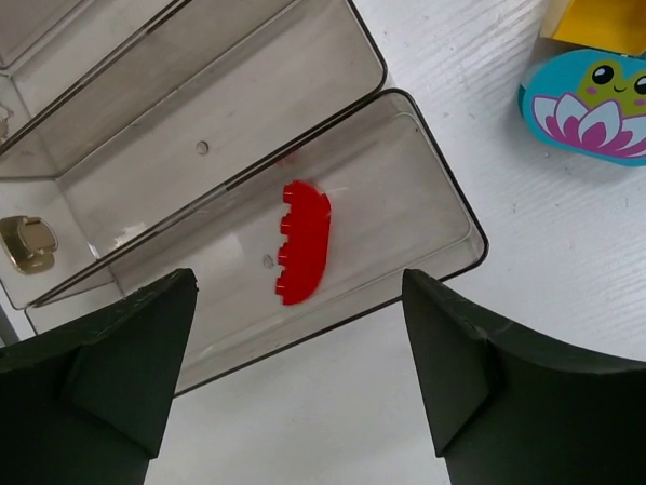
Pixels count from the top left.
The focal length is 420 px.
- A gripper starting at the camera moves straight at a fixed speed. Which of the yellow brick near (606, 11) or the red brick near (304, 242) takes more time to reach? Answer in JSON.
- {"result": "the red brick"}
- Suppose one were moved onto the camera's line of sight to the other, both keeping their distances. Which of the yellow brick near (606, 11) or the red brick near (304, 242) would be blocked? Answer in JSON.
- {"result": "the red brick"}
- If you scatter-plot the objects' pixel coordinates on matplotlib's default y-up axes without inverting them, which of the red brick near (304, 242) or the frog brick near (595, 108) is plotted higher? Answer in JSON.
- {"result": "the red brick"}
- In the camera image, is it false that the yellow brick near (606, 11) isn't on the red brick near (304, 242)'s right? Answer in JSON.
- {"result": "yes"}
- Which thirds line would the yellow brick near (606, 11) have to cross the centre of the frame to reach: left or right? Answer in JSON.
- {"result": "left"}
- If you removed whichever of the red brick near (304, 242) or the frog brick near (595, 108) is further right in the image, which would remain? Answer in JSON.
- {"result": "the red brick"}
